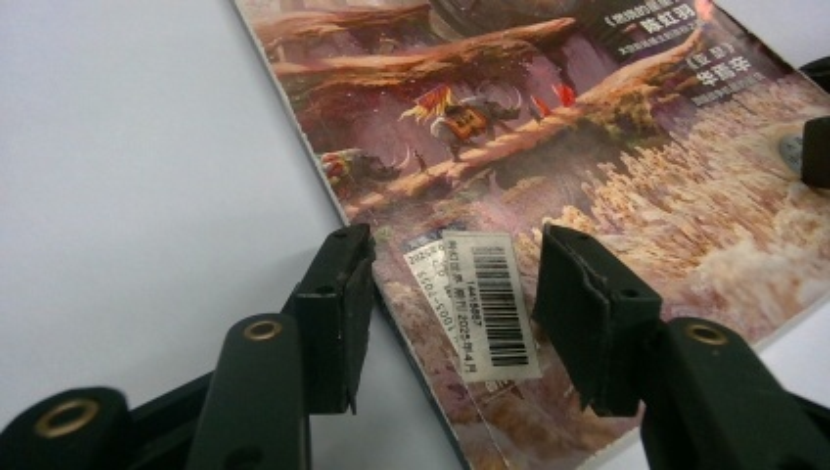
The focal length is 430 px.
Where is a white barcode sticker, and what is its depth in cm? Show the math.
Pixel: (494, 337)
Endpoints: (473, 234), (502, 378)
Span in the image = sqrt((502 - 473)^2 + (378 - 234)^2) = 147 px
Real span: about 3.6 cm
Depth = focal length * real span / span in the image = 430 * 3.6 / 147 = 10.5 cm
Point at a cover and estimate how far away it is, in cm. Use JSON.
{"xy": [502, 116], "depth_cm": 14.3}
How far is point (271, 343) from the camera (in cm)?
6.2
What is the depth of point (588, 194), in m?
0.130
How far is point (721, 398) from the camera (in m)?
0.052
